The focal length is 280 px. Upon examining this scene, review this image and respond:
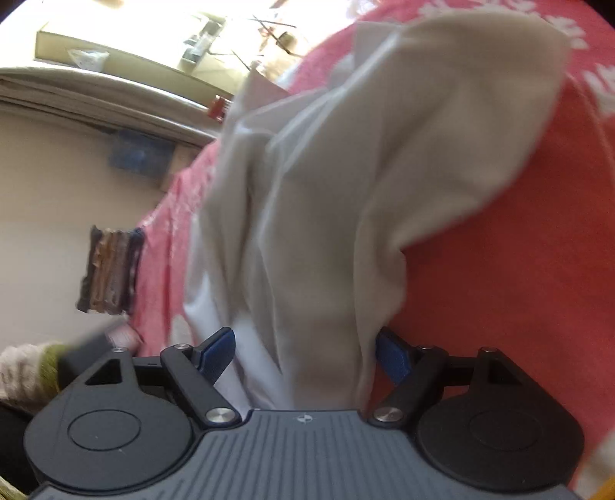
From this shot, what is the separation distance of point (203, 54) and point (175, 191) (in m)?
1.408

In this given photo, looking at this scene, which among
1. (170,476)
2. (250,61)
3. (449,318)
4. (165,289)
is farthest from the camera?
(250,61)

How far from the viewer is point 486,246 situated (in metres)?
0.118

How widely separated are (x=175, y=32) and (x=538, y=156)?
2271 millimetres

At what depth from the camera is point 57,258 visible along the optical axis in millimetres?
1103

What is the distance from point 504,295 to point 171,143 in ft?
5.785

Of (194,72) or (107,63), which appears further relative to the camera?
(194,72)

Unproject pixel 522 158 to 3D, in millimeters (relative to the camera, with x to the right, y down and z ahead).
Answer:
(102, -48, 98)

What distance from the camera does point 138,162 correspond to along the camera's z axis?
139.0 cm

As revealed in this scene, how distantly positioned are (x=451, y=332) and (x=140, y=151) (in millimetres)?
1722

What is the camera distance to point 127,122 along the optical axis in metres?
1.220

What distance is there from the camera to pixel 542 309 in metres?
0.093

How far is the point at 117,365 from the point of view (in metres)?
0.073

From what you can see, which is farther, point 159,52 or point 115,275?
point 159,52

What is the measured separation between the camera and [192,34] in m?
1.345

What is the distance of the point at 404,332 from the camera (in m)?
0.139

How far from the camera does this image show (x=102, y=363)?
0.070 metres

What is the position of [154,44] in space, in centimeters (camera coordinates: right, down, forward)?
(-97.7, -141.6, 126.5)

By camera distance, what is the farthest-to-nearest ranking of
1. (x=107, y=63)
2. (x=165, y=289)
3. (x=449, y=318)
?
(x=107, y=63) > (x=165, y=289) > (x=449, y=318)

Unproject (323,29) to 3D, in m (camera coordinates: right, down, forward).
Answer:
(0.116, -1.354, 1.256)

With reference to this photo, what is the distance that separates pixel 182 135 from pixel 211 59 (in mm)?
711

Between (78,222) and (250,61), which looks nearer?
(78,222)

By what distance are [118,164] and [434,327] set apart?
5.894 feet
